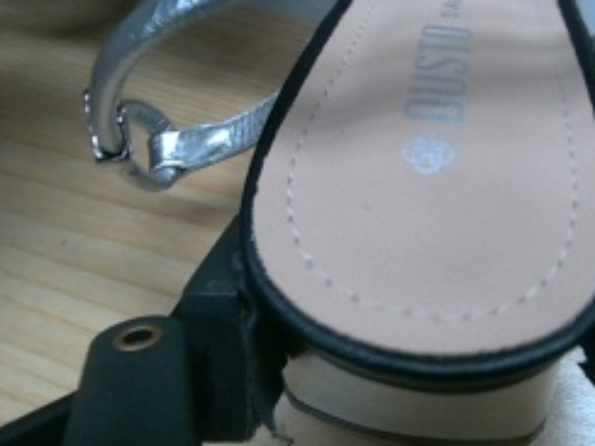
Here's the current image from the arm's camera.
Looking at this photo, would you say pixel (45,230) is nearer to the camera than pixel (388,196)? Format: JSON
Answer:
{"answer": false}
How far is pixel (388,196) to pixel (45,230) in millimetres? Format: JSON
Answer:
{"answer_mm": 117}
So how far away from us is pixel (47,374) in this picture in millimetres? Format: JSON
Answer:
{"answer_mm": 135}
